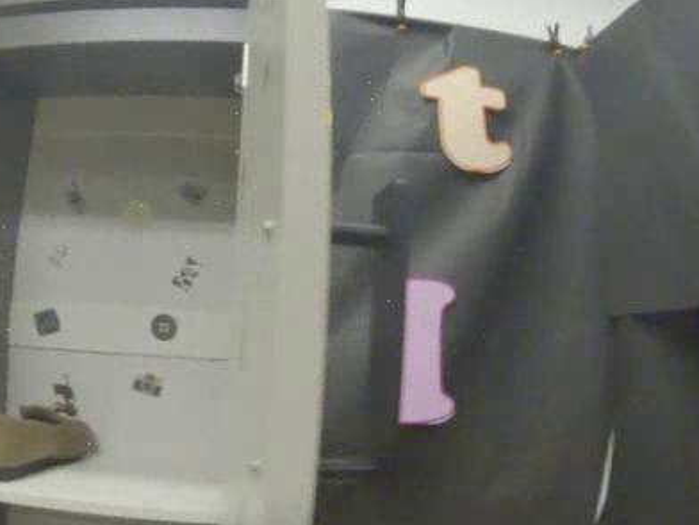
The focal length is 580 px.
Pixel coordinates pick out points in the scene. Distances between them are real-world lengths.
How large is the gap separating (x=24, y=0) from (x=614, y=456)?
128.9 cm

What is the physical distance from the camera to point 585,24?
1291 millimetres

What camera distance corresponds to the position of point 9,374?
72.5cm

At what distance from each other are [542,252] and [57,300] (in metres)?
0.892

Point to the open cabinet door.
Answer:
(277,350)

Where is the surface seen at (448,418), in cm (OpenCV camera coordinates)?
(19.3, 32.2, 104.2)

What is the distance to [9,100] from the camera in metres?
0.696

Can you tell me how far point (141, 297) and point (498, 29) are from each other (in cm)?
105.3

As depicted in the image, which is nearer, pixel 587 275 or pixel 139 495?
pixel 139 495

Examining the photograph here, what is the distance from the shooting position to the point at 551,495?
3.384 feet

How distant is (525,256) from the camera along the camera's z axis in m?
1.127

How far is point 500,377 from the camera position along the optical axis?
107.3cm

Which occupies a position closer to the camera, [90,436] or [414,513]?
[90,436]

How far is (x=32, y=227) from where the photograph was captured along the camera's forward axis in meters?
0.779

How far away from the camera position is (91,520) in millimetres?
710

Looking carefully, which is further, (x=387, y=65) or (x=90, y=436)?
(x=387, y=65)

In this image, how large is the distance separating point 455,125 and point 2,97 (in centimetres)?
83.1

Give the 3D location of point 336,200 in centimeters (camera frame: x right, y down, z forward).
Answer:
(-2.2, -13.5, 111.8)
